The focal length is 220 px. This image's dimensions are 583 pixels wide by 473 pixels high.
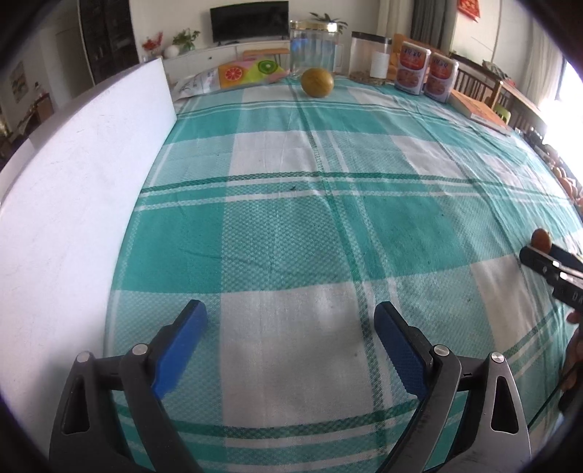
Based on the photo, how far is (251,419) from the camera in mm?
83

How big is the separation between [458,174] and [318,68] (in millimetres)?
239

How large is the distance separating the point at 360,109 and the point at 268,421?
0.344 m

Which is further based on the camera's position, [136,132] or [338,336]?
[136,132]

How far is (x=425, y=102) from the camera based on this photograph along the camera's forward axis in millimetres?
335

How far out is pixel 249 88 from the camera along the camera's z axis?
0.310 m

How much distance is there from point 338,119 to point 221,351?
0.265 metres

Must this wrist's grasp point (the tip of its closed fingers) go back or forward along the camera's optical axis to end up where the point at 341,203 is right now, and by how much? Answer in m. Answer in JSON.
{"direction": "forward", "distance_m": 0.029}

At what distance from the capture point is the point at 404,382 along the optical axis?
6.9cm

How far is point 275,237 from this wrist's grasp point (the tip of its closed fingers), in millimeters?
39

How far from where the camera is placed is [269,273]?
0.419ft

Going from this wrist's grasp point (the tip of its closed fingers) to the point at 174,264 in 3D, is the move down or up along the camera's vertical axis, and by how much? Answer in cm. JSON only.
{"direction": "up", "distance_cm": 2.0}

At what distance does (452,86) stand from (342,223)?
509 mm

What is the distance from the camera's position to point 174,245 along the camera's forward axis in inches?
5.45

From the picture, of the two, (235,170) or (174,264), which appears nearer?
(174,264)

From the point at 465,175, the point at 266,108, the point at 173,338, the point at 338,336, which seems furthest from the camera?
the point at 266,108

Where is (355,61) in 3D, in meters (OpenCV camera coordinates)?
(0.135, -0.364, 0.333)

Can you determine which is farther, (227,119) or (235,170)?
(227,119)

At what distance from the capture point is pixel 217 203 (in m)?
0.159

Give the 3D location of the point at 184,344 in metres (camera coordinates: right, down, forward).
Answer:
(-0.044, 0.044, 0.081)

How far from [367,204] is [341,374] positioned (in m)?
0.118

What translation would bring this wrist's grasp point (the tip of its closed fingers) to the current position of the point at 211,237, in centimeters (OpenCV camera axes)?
(-5.0, -3.7, 1.2)

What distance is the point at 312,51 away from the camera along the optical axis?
298 mm

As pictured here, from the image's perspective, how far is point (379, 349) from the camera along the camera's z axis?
10.2 cm

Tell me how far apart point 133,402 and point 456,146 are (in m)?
0.384

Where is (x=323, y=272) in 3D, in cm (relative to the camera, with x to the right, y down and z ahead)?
(2.0, 1.8, 12.8)

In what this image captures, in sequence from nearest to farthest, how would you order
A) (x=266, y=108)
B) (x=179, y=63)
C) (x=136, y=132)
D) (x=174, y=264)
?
(x=174, y=264) < (x=136, y=132) < (x=266, y=108) < (x=179, y=63)
